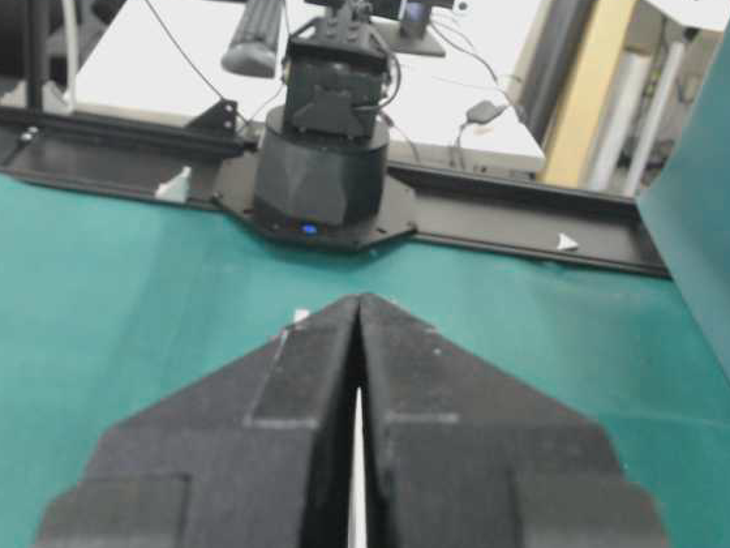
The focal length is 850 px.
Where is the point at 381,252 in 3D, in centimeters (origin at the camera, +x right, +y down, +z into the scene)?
(1.4, -1.8, 70.7)

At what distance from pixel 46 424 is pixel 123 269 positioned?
0.170 meters

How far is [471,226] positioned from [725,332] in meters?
0.241

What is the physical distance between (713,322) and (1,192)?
22.36 inches

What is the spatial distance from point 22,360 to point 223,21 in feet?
2.846

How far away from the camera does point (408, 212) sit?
72.9cm

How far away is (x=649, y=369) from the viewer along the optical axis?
62.8 centimetres

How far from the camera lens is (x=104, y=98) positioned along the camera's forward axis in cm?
94.6

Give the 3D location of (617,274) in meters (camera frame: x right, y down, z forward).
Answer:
(0.223, 0.001, 0.750)

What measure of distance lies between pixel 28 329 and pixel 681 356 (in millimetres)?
472

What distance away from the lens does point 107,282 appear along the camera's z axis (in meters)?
0.601

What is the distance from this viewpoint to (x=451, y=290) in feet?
2.213

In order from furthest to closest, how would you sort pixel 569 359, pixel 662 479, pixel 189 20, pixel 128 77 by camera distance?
pixel 189 20 → pixel 128 77 → pixel 569 359 → pixel 662 479

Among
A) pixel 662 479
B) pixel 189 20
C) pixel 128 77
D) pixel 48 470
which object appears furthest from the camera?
pixel 189 20

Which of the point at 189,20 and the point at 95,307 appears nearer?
the point at 95,307

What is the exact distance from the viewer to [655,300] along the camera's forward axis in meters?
0.723

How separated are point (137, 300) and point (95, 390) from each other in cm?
10.0

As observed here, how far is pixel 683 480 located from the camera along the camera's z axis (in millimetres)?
525

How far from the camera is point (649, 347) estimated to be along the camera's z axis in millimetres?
654

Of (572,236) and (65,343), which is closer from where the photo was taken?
(65,343)

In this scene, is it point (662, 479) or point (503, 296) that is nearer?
point (662, 479)

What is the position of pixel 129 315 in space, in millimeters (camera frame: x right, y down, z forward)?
(-159, 28, 572)

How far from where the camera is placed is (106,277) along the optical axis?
60.5cm
